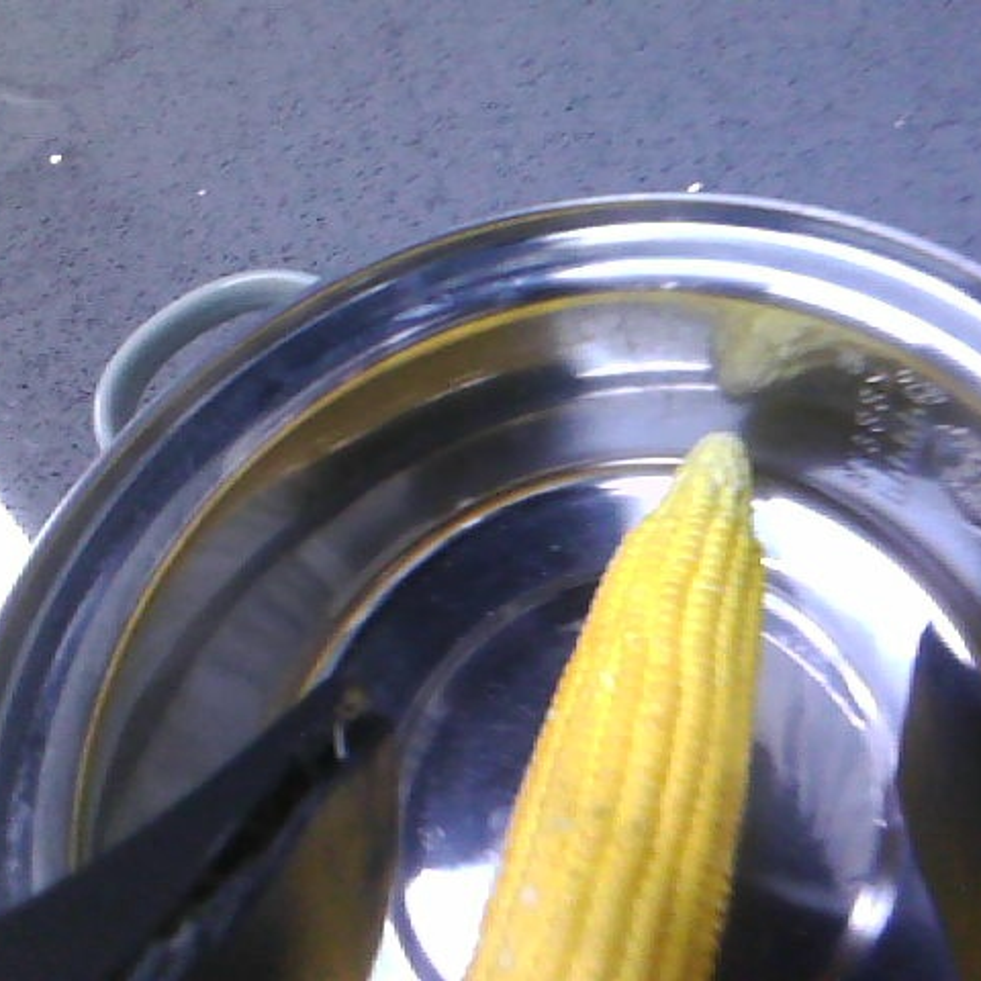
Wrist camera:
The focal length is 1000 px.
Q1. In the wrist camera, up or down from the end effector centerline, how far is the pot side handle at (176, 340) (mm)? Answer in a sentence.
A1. Jog 10 millimetres up.

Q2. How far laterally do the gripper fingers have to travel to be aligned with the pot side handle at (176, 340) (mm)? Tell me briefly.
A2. About 118 millimetres to the left, I think.

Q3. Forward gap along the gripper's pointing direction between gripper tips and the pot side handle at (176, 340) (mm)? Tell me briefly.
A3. Roughly 156 millimetres ahead of the tips.

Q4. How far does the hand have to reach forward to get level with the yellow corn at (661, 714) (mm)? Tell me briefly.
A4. About 81 millimetres.

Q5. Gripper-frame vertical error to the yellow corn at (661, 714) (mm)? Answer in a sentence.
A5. It's 51 millimetres down.

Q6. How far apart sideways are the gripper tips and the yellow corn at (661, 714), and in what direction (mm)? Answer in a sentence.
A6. That's 5 millimetres to the right.

